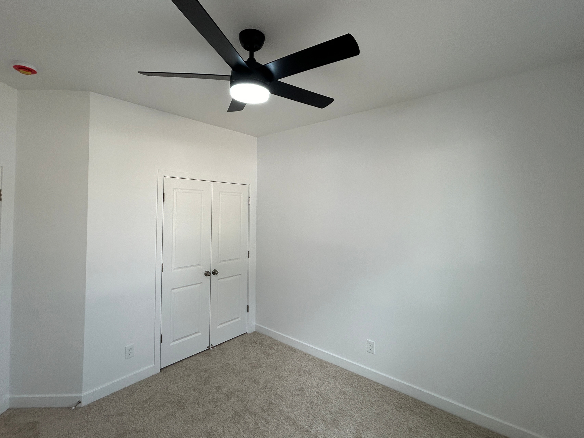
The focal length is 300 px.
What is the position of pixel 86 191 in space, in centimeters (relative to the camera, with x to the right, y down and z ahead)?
(-173, -24, 245)

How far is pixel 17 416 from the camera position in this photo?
2.33m

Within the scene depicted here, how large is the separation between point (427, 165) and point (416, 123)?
40cm

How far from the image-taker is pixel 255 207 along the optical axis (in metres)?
4.02

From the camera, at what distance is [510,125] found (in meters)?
2.28

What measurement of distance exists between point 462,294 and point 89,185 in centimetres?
319

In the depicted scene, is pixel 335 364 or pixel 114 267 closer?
pixel 114 267

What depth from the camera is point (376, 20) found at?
1631 mm

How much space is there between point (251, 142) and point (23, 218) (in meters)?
2.49

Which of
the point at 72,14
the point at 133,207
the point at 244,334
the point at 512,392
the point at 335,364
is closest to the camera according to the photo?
the point at 72,14

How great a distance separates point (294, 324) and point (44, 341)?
2393 mm

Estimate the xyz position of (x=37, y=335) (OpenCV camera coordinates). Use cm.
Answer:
(-209, 95, 244)

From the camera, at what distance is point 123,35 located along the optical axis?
1691 mm

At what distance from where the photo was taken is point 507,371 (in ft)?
7.72

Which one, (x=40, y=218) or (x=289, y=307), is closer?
(x=40, y=218)

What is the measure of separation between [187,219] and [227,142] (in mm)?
1060

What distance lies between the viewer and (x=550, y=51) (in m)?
1.94

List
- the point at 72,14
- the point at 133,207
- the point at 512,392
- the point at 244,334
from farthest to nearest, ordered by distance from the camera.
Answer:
the point at 244,334 > the point at 133,207 > the point at 512,392 > the point at 72,14

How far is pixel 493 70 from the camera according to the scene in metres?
2.19

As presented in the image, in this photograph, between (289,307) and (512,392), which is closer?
(512,392)

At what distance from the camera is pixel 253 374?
9.97ft

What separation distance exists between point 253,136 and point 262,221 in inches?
44.5

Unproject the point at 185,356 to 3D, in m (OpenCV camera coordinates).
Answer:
(-1.15, 1.46, 3.27)
